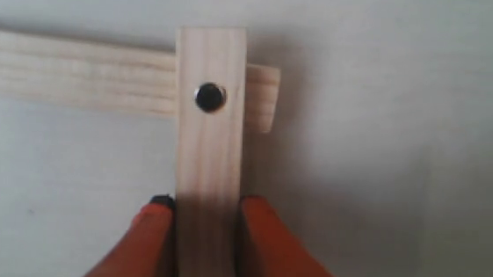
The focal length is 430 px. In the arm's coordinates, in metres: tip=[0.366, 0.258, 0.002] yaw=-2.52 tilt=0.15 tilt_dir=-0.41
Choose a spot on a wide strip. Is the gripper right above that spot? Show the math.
Wide strip: at (210, 149)
Spot straight below the gripper: (208, 228)
Error right in the picture ≈ 0.000 m
Error up in the picture ≈ 0.026 m
Picture right, in the arm's axes = (cos(yaw), sin(yaw)) = (cos(-2.52), sin(-2.52)) = (-0.813, -0.582)
Picture up, in the arm's axes = (-sin(yaw), cos(yaw)) = (0.582, -0.813)
Move = error right × picture right + error up × picture up = 0.000 × (-0.813, -0.582) + 0.026 × (0.582, -0.813) = (0.015, -0.021) m
New position = tip + move = (0.366, 0.258) + (0.015, -0.021) = (0.381, 0.237) m
Distance to move = √(0.015² + (-0.021)²) = 0.026 m
Lined up (within 0.02 m)? 0.026 ≥ 0.02, so no
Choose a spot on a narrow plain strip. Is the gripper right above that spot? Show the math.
Narrow plain strip: at (54, 69)
Spot straight below the gripper: (208, 228)
Error right in the picture ≈ -0.045 m
Error up in the picture ≈ 0.042 m
Picture right, in the arm's axes = (cos(yaw), sin(yaw)) = (cos(-2.52), sin(-2.52)) = (-0.813, -0.582)
Picture up, in the arm's axes = (-sin(yaw), cos(yaw)) = (0.582, -0.813)
Move = error right × picture right + error up × picture up = -0.045 × (-0.813, -0.582) + 0.042 × (0.582, -0.813) = (0.061, -0.008) m
New position = tip + move = (0.366, 0.258) + (0.061, -0.008) = (0.427, 0.250) m
Distance to move = √(0.061² + (-0.008)²) = 0.062 m
Lined up (within 0.02 m)? 0.062 ≥ 0.02, so no
